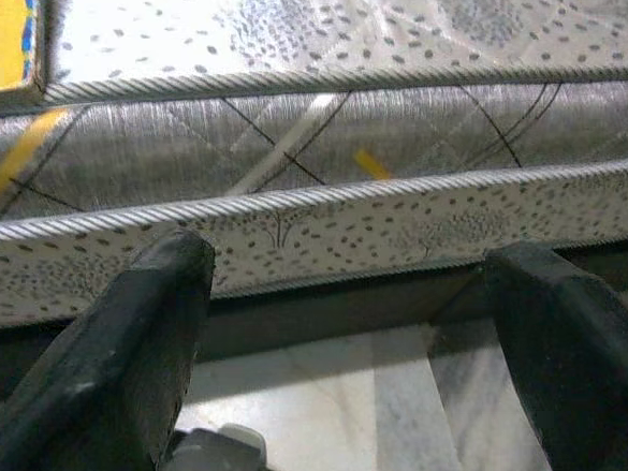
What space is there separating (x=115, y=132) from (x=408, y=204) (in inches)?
7.52

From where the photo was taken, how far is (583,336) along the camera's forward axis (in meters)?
0.07

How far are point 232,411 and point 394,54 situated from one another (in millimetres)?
461

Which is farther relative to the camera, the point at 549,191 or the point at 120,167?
the point at 549,191

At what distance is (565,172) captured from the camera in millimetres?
310

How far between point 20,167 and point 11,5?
0.09 meters

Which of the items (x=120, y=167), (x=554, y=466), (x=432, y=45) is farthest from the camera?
(x=432, y=45)

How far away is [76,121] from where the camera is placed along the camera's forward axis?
0.22 m

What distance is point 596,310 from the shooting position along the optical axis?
0.218ft

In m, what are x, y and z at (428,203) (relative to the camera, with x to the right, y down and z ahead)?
(0.082, -0.023, 0.310)

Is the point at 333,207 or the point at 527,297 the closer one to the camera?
the point at 527,297

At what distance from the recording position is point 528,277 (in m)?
0.08

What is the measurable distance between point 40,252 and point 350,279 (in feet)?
0.81

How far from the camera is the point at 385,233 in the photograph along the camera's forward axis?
0.34 metres

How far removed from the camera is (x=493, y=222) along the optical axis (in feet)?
1.16

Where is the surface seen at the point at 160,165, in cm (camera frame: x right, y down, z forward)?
(-8.4, -3.8, 23.8)

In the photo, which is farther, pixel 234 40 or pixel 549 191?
pixel 549 191

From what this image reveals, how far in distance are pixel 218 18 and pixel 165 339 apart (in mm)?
243

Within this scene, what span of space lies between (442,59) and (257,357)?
446 millimetres

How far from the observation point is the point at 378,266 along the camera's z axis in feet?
1.28

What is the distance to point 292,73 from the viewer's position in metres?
0.24

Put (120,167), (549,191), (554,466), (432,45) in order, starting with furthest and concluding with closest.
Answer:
(549,191) → (432,45) → (120,167) → (554,466)

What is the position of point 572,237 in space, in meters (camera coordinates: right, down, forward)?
(0.260, 0.002, 0.434)
